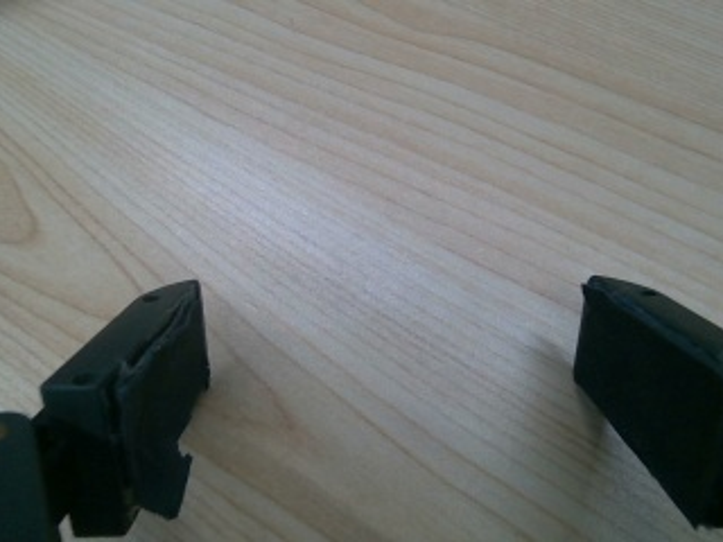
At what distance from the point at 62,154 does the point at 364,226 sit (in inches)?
3.40

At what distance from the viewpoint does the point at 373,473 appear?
9.5 cm

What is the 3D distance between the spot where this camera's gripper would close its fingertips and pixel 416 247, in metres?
0.017

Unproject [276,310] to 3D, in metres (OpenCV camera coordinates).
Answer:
(-0.019, 0.009, 0.111)

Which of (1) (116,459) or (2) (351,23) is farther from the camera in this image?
(2) (351,23)

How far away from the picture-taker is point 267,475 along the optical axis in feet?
0.311

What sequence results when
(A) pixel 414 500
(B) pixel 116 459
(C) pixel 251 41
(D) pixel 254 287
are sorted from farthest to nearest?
(C) pixel 251 41, (D) pixel 254 287, (A) pixel 414 500, (B) pixel 116 459

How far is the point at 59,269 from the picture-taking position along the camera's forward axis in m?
0.116

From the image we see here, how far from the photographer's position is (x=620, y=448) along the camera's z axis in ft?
0.322

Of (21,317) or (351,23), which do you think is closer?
(21,317)

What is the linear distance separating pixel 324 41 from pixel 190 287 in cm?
10.5

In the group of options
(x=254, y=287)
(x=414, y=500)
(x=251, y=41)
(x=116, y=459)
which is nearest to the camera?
(x=116, y=459)

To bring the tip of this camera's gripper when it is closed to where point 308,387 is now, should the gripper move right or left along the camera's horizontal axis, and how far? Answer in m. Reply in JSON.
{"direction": "left", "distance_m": 0.018}

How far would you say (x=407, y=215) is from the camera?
0.124 meters

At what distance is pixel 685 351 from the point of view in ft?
0.214

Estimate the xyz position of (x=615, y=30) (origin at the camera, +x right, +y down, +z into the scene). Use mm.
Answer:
(82, -78, 159)

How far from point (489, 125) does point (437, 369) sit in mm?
73

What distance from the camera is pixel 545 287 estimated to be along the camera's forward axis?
115mm

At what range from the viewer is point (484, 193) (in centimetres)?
12.8

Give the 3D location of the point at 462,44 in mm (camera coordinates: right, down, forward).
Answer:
(32, -72, 156)

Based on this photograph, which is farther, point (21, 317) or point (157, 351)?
point (21, 317)

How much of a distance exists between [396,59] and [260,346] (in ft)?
0.324

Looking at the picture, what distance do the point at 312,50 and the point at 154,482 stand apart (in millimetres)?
132

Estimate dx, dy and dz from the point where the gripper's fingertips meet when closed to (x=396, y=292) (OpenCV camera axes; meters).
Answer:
(0.002, -0.004, 0.001)

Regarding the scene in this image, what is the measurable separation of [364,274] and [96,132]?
0.289 ft

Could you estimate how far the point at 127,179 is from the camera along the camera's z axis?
0.422 ft

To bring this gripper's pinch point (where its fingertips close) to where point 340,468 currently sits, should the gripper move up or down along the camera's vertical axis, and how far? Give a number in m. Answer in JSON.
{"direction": "down", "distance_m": 0.030}
